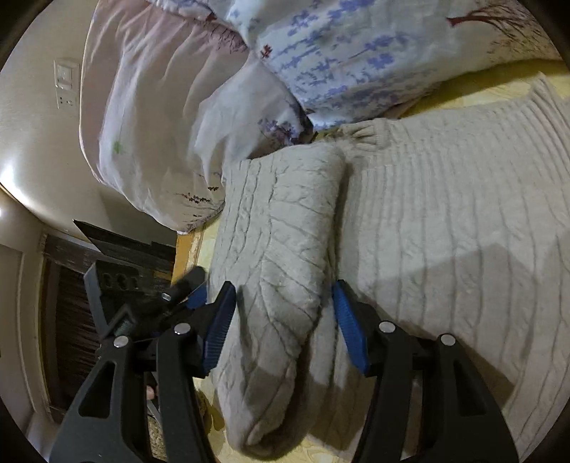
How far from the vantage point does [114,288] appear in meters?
0.19

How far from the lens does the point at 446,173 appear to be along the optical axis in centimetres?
9.9

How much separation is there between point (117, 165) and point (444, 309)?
0.41 m

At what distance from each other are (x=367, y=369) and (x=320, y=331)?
2.17 inches

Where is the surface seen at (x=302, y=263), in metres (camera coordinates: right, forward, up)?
(0.011, 0.123, -0.018)

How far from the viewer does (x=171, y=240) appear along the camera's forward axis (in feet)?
3.34

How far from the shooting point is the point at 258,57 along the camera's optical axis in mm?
151

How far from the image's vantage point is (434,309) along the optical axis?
0.09 metres

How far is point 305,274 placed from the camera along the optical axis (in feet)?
0.40

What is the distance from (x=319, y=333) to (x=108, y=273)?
234 mm

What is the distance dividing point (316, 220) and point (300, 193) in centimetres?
2.2

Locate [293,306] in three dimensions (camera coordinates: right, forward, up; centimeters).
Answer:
(0.5, 11.8, -4.2)

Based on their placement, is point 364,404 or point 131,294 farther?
point 131,294

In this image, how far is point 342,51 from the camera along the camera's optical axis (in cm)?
10.2

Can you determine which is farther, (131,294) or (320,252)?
(131,294)

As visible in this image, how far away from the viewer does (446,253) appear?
0.303 ft

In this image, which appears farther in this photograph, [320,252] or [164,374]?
[320,252]

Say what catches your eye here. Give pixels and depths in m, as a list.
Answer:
- folded-in sleeve (278, 256): 0.134 m
